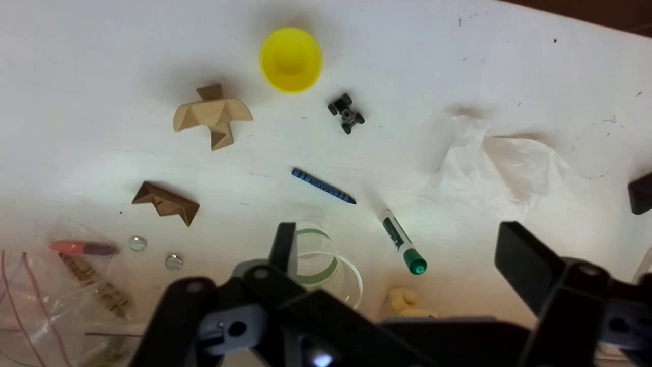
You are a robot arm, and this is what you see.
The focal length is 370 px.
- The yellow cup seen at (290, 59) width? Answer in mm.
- ~59 millimeters
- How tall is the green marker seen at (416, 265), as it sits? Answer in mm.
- ~116 millimeters
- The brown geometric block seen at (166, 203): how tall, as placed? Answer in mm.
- ~19 millimeters
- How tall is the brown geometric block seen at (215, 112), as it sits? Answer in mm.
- ~44 millimeters
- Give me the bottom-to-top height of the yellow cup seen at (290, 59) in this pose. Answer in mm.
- ~25 millimeters
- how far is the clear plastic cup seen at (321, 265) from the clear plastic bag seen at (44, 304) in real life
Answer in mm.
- ~281 millimeters
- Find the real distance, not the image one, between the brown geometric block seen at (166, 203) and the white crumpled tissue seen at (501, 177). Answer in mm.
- ~377 millimeters
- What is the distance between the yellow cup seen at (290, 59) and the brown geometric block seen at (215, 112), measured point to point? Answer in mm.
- ~94 millimeters
